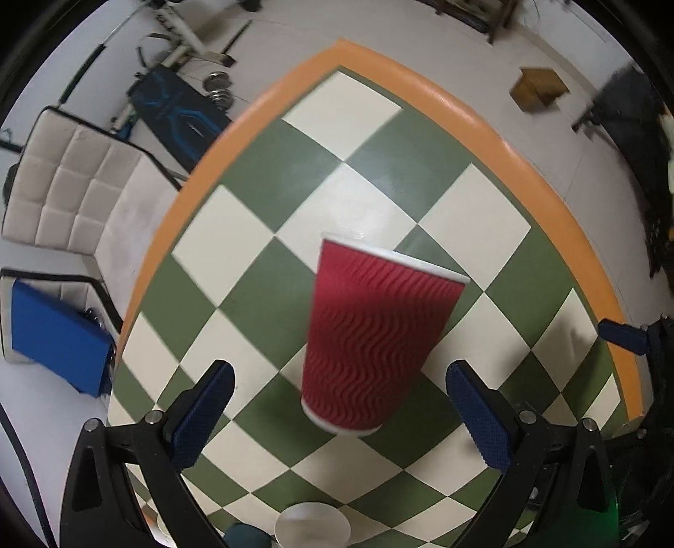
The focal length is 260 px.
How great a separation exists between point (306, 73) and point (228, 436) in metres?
0.377

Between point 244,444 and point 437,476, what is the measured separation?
0.194 metres

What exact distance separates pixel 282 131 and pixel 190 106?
1156 mm

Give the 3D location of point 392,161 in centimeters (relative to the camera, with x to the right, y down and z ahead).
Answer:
(4.2, -9.8, 18.4)

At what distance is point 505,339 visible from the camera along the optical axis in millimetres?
175

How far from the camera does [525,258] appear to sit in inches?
6.68

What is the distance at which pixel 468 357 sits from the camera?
180 mm

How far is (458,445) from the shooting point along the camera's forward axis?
0.598 ft

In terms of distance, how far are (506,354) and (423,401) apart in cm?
7.9

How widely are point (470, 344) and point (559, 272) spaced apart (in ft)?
0.348

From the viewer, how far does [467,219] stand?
17.7 centimetres

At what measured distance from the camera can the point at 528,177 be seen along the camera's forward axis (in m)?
0.165

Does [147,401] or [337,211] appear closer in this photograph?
[337,211]

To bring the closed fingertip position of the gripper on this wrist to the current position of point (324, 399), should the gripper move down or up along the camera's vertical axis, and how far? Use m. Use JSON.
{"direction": "down", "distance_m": 0.029}

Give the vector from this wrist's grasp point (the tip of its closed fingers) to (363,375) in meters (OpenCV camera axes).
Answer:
(0.013, 0.011, -0.005)

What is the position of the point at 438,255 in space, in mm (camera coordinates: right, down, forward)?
(74, -22, 182)

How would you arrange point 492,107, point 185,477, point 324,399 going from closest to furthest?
point 324,399, point 185,477, point 492,107

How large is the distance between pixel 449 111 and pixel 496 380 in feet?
0.762

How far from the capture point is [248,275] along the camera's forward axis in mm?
206

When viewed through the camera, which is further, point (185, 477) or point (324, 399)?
point (185, 477)

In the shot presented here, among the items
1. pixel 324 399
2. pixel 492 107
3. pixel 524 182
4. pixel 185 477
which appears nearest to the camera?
pixel 324 399

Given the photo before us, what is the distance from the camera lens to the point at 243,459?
8.51 inches

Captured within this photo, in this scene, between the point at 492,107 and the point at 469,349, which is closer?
the point at 469,349

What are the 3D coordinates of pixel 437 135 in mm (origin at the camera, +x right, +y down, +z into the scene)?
(81, -124, 177)

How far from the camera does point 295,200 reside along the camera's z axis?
198 millimetres

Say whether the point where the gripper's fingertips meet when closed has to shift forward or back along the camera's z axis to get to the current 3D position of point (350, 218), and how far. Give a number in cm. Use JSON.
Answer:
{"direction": "forward", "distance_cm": 6.1}

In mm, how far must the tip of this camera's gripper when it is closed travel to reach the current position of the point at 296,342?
79
